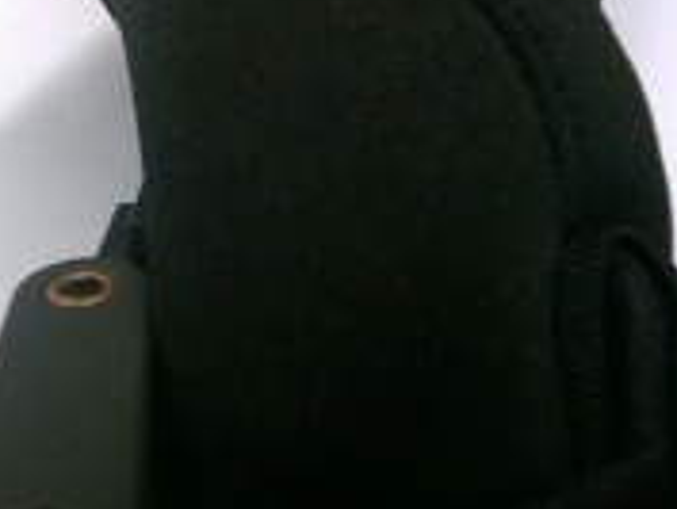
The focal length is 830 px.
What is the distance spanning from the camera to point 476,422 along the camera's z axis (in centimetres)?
7.3

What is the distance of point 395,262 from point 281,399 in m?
0.015

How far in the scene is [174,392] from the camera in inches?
2.92

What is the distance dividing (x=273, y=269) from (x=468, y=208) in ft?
0.059

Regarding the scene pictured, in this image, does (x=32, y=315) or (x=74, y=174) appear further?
(x=74, y=174)

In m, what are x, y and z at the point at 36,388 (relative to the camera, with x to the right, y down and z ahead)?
(-0.024, 0.011, 0.067)

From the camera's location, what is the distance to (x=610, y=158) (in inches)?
3.16

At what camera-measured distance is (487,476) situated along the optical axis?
0.238 feet

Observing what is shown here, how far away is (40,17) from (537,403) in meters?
0.146

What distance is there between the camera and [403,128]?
2.88 inches

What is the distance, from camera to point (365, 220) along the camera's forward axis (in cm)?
7.3

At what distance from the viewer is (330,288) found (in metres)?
0.073

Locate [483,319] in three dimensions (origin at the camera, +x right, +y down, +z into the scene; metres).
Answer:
(0.012, 0.005, 0.073)

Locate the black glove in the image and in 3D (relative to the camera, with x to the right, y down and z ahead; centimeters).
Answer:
(361, 109), at (0.2, -1.3, 7.3)

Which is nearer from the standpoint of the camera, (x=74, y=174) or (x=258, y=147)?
(x=258, y=147)

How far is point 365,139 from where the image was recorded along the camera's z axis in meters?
0.073

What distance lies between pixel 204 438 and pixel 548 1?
2.02 inches
